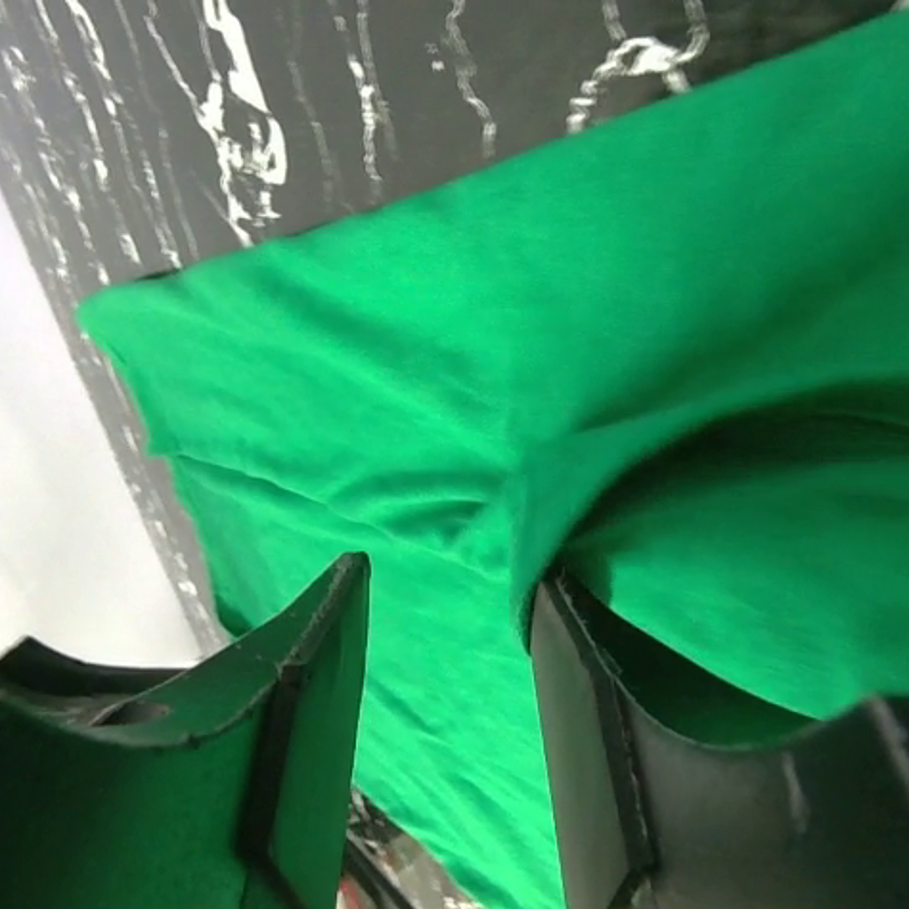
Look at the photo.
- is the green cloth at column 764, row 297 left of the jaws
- No.
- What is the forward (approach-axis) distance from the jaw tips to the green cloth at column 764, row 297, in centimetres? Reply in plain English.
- Projected onto the approach axis, the distance from the fingertips to the green cloth at column 764, row 297 comes to 1.3 cm.
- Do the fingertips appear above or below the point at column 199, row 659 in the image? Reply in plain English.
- The fingertips appear above the point at column 199, row 659 in the image.
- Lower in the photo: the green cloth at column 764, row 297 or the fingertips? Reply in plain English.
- In the photo, the fingertips appear lower than the green cloth at column 764, row 297.
